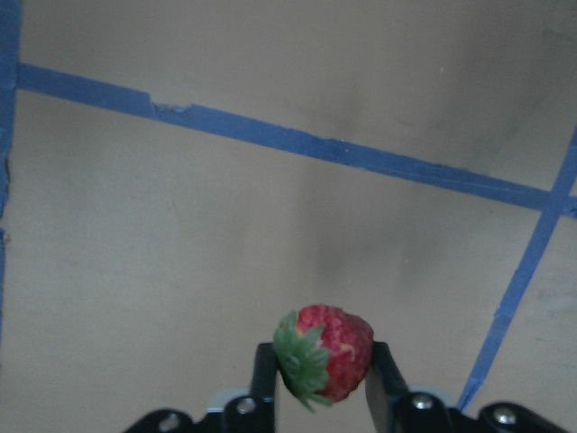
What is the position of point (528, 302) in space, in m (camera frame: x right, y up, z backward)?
(0.123, -0.044, -0.215)

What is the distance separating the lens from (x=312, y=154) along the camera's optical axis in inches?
7.07

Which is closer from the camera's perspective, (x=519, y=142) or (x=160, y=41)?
(x=160, y=41)

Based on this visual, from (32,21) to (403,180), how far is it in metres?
0.160

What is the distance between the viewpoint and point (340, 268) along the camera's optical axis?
19.8cm

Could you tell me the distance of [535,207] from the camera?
0.652 ft

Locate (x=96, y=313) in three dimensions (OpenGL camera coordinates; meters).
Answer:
(-0.089, -0.044, -0.192)

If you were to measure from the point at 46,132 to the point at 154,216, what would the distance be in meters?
0.053

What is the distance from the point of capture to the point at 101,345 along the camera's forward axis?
19.7cm

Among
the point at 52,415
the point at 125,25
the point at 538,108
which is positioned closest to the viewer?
the point at 125,25

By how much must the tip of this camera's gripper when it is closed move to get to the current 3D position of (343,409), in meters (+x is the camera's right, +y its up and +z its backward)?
(0.017, -0.044, -0.063)

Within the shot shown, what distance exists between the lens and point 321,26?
0.539ft

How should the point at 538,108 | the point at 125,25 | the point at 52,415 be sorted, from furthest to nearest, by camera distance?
1. the point at 52,415
2. the point at 538,108
3. the point at 125,25

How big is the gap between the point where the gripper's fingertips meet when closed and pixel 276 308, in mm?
47

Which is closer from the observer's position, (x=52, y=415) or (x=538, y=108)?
(x=538, y=108)

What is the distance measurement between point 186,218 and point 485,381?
0.595 feet

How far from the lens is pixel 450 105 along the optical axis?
17.9 centimetres

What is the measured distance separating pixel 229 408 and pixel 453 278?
13.6 centimetres

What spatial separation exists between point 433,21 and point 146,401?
0.717 ft

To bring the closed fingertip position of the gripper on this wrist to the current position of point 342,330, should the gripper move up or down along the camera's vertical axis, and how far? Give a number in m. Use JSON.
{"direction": "up", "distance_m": 0.023}

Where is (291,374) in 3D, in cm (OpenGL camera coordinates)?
(0.1, -4.9, -13.1)

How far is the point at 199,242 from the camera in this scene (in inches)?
7.33

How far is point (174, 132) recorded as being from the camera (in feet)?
0.560

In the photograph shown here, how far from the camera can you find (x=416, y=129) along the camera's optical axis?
0.594 feet

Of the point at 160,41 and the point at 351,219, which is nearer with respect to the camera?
the point at 160,41

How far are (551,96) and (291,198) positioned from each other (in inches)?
4.81

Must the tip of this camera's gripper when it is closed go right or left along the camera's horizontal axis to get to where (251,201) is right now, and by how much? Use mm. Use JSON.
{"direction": "left", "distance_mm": 29}
